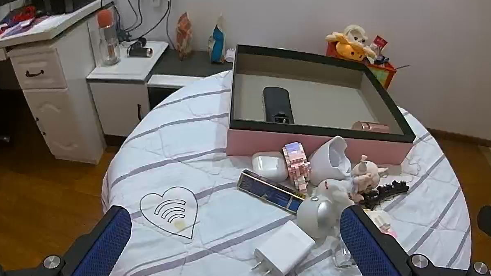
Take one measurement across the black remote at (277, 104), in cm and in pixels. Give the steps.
True size ≈ 4.6 cm
Edges: (263, 107), (290, 103)
Size in pixels = √((290 - 263)² + (107 - 103)²) = 27 px
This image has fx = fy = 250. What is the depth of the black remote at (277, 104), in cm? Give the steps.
Distance = focal length · true size / size in pixels = 250 · 4.6 / 27 = 42.6 cm
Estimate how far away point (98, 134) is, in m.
1.166
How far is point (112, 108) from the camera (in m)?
1.105
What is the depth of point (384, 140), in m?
0.313
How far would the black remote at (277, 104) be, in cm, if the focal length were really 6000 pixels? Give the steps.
Distance = focal length · true size / size in pixels = 6000 · 4.6 / 27 = 1022.2 cm
